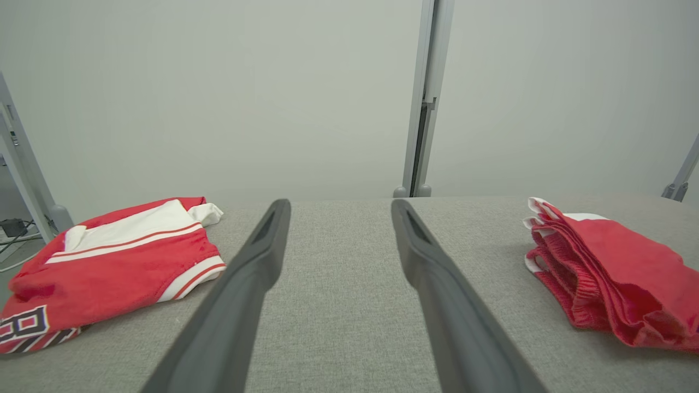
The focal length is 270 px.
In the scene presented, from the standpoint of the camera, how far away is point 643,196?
1.704 ft

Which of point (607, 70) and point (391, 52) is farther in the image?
point (607, 70)

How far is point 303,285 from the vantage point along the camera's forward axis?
0.905ft

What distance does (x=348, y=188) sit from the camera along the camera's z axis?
803 millimetres

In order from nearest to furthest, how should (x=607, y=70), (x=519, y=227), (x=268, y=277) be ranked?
1. (x=268, y=277)
2. (x=519, y=227)
3. (x=607, y=70)

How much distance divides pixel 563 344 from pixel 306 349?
21.7cm

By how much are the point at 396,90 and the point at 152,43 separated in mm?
585

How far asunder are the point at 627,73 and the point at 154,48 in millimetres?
1289

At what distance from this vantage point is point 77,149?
25.55 inches

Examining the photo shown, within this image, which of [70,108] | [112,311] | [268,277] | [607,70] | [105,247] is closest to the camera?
[268,277]

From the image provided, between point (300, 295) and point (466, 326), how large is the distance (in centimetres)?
23.1

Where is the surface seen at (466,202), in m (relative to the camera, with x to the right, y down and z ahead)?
(0.213, 0.024, 0.475)

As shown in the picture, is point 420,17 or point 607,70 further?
point 607,70

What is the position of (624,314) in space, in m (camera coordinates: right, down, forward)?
(0.216, 0.098, 0.195)

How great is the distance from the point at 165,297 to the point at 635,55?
123.5 centimetres

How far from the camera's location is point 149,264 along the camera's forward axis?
10.34 inches

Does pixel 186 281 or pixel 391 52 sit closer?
pixel 186 281

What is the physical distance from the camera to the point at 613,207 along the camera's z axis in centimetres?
45.8

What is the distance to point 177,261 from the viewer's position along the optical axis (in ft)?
0.886

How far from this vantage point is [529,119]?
2.568 feet

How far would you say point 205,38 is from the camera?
0.597 m

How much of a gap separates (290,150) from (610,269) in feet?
2.177

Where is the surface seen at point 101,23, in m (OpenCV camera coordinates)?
(-0.539, -0.364, 0.551)
